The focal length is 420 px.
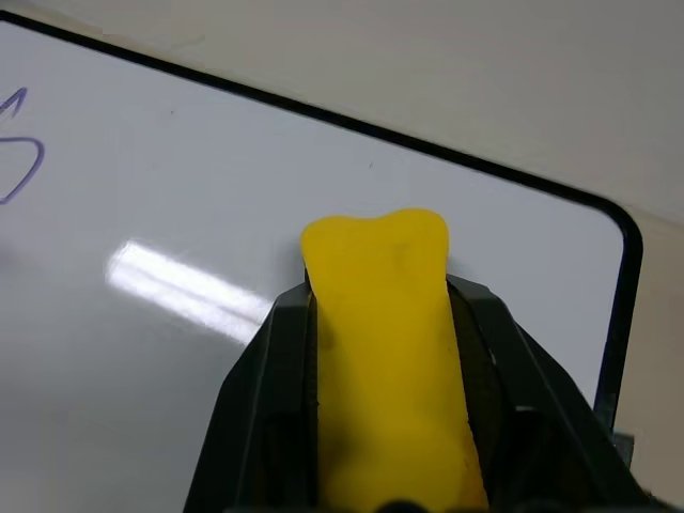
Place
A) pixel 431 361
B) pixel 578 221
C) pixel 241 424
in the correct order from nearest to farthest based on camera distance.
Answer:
pixel 241 424 → pixel 431 361 → pixel 578 221

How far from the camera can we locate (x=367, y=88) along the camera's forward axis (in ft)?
0.466

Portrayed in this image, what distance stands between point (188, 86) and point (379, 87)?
6.5 cm

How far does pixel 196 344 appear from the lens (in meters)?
0.107

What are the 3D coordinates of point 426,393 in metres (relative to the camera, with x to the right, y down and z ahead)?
(0.018, 0.027, 0.082)

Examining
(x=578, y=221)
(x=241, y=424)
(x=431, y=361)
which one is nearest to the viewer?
(x=241, y=424)

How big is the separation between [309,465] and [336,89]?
117 millimetres

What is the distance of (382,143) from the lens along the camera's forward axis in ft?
0.429

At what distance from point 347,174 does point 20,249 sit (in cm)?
9.7

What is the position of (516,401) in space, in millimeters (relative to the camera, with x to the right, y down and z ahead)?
(27, 22, 63)

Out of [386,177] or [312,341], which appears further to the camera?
[386,177]

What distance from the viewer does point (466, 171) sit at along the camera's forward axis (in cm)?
12.6

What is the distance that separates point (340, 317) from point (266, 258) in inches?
1.36

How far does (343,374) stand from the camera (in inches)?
3.36

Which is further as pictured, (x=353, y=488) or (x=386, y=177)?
(x=386, y=177)

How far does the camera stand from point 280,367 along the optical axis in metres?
0.068

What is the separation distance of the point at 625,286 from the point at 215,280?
0.355 feet

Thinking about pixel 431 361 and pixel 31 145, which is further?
pixel 31 145

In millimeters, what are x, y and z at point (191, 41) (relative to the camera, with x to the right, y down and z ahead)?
(-52, -78, 151)

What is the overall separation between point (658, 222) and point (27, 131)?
195 mm

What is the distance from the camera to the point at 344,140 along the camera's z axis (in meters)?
0.131

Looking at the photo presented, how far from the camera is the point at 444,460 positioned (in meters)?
0.077

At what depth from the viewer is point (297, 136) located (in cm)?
13.2
